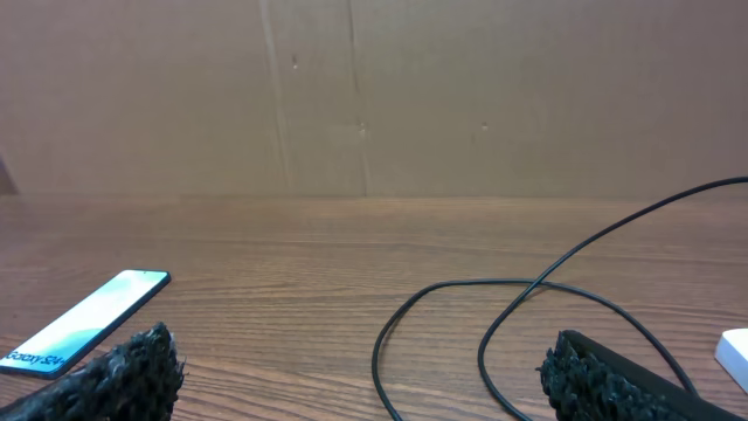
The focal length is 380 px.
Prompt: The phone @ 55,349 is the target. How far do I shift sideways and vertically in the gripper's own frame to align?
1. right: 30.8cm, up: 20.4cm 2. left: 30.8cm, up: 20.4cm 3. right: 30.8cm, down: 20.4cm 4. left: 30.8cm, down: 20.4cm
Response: 4. left: 30.8cm, down: 20.4cm

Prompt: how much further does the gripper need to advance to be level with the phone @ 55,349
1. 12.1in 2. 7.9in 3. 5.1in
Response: 2. 7.9in

